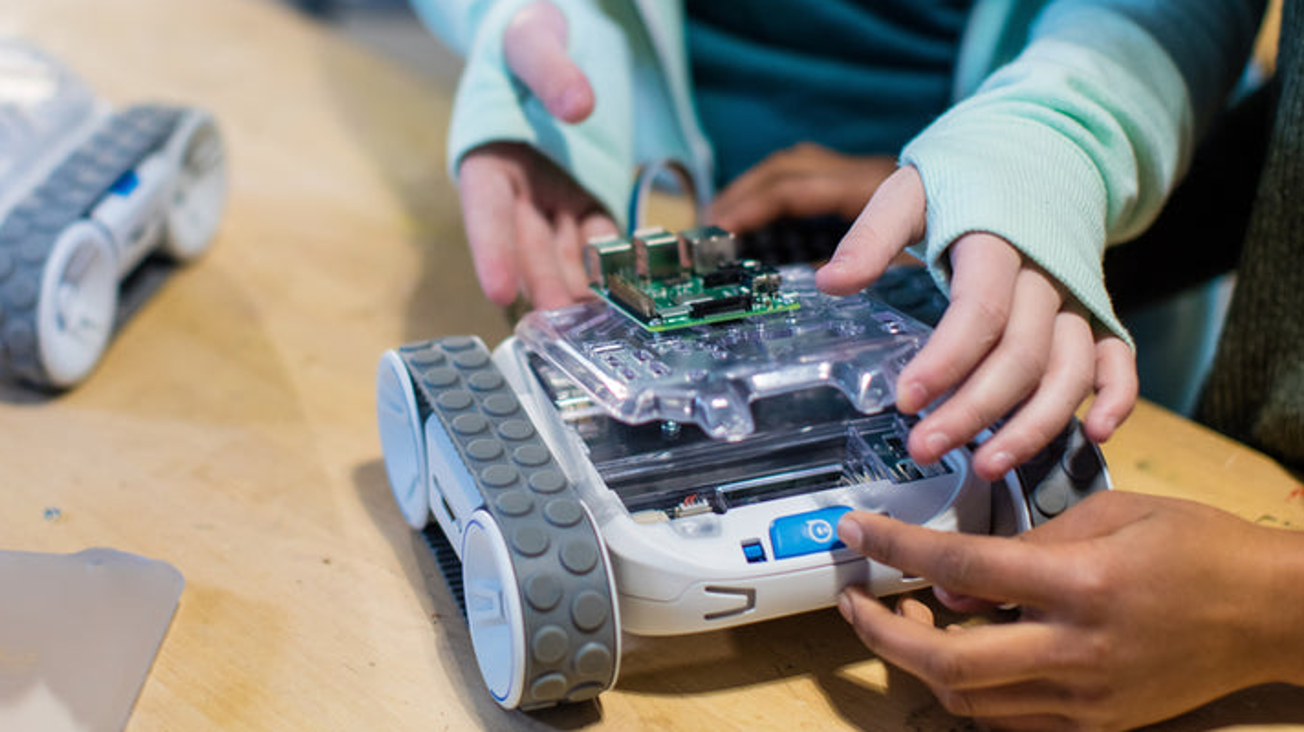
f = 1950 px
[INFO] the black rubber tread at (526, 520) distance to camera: 54 cm.
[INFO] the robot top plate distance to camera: 59 cm.
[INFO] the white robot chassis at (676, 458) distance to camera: 58 cm.
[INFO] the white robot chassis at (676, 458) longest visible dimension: 20 cm.
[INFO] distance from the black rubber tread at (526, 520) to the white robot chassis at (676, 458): 6 cm.
